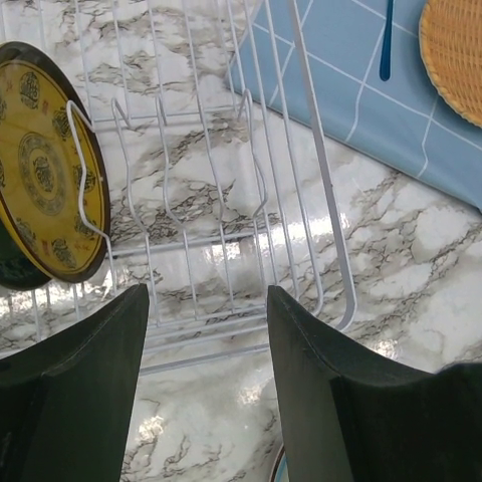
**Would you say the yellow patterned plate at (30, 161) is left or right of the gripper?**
left

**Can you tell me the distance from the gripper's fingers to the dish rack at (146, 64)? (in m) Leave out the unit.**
0.283

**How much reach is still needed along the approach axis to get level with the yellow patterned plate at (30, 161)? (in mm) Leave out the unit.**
115

